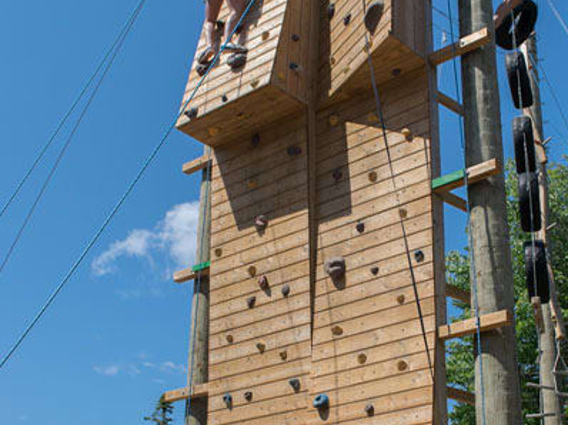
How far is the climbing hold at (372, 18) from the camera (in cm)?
651.8
